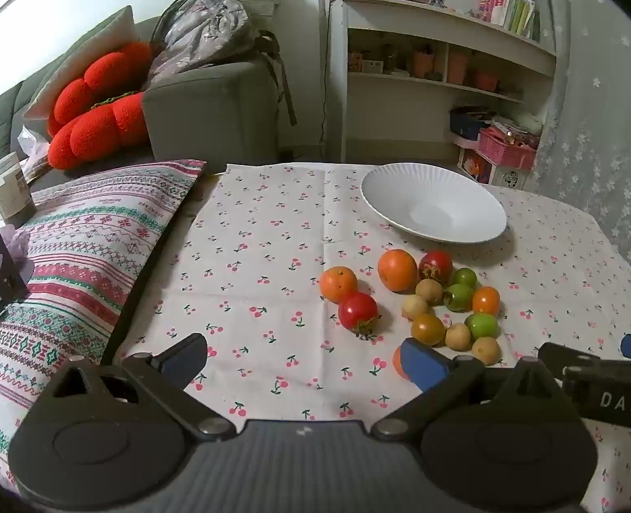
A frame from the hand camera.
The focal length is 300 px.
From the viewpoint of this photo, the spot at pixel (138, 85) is 60.1 centimetres away.
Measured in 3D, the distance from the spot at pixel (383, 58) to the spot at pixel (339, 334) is 125.8 centimetres.
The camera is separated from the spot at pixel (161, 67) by 56.9 centimetres.
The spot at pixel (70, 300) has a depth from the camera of 21.0 centimetres.
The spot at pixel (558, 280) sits 31.7 centimetres from the camera.
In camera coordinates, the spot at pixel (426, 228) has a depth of 38.5 centimetres.
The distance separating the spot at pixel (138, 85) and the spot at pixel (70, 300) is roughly 67.4 centimetres.
